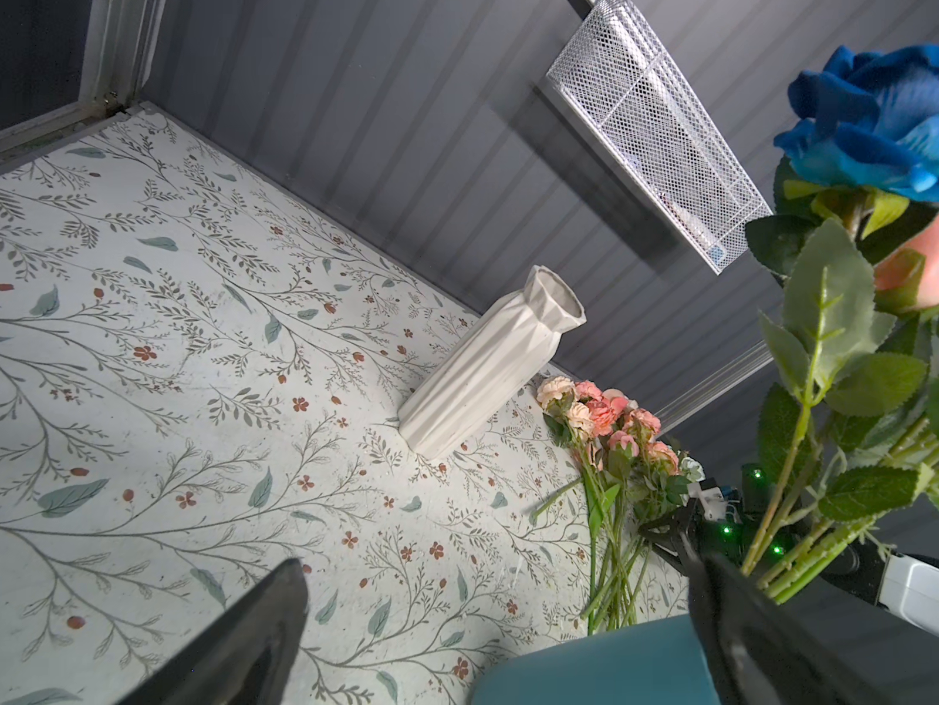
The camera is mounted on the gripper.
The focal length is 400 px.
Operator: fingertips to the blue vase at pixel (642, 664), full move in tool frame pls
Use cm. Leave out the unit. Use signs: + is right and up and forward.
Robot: [9.2, -19.0, 7.9]
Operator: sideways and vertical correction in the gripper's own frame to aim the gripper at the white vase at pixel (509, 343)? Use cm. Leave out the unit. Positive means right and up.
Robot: [1.3, -7.4]
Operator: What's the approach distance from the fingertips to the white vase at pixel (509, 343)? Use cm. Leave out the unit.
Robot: 28.0
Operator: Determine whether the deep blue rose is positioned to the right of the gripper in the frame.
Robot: yes
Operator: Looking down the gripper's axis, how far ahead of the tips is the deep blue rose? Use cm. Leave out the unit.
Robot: 10.3
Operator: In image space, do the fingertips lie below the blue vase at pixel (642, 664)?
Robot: no
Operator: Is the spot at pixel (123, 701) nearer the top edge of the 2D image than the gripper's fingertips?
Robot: no
